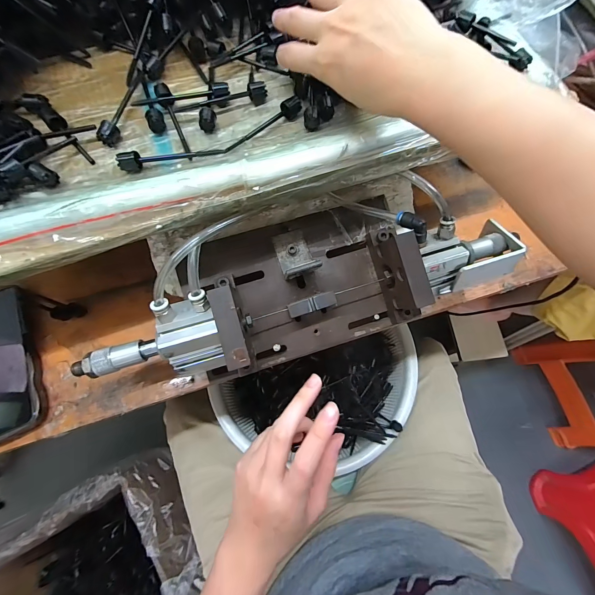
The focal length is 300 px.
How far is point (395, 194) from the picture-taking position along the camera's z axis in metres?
0.36

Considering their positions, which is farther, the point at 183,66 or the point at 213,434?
the point at 213,434

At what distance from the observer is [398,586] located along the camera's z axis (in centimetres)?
23.3

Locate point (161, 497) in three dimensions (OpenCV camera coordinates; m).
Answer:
(-0.246, 0.362, 0.556)

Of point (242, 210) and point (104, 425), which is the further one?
point (104, 425)

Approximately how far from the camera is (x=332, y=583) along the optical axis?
12.26 inches

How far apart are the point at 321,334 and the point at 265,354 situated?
6.5 centimetres

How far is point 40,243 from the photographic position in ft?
0.76

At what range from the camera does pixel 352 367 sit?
0.46 m

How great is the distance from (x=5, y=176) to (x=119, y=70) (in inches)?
6.18

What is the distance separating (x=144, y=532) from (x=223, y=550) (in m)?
0.38

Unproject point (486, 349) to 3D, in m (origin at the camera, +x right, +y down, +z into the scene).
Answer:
(0.576, 0.156, 0.894)

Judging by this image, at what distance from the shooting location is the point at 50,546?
64.4 cm

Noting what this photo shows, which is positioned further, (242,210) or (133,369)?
(133,369)

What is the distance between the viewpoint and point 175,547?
20.74 inches

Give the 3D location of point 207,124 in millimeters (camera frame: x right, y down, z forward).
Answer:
(-79, -155, 266)

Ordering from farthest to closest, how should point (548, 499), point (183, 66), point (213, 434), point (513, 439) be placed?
point (513, 439)
point (548, 499)
point (213, 434)
point (183, 66)

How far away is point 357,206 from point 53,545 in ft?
2.96

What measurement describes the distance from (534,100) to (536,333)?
3.443ft

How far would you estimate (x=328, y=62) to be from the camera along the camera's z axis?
216 millimetres

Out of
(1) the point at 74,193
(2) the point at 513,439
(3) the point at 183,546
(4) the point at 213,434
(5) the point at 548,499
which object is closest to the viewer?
(1) the point at 74,193

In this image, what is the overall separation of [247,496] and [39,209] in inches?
10.69

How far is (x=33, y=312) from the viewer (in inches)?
13.90
